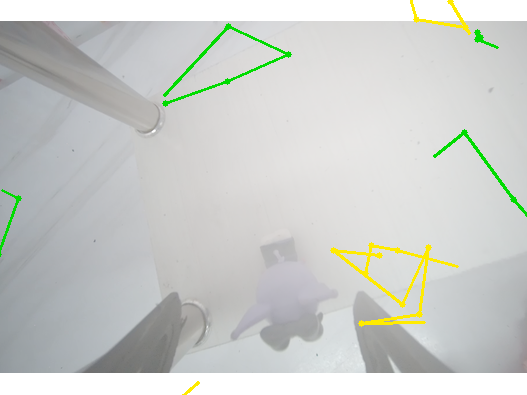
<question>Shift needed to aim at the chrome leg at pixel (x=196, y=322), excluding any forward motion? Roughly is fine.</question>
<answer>left 5 cm; down 5 cm</answer>
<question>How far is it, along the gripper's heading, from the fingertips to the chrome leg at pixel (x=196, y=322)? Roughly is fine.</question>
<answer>2 cm</answer>
